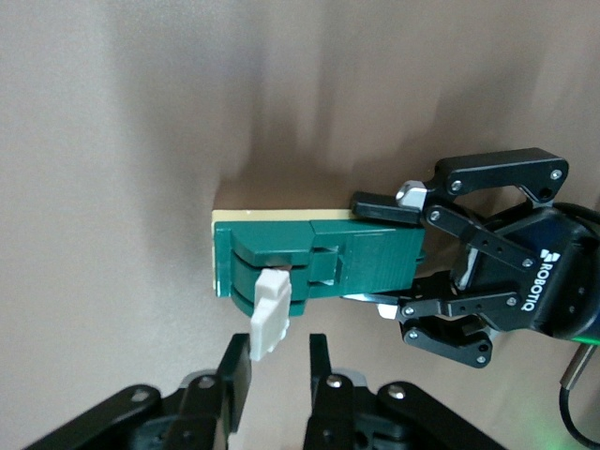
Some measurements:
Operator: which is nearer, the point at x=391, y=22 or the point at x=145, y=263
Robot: the point at x=391, y=22
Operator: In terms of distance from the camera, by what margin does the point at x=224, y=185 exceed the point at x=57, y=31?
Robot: 0.045 m
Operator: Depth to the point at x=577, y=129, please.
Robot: 0.232 m
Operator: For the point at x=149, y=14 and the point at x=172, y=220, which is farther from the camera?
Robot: the point at x=172, y=220
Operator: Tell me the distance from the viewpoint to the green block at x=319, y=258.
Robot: 0.190 m
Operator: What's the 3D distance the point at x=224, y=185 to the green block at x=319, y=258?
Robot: 0.066 m
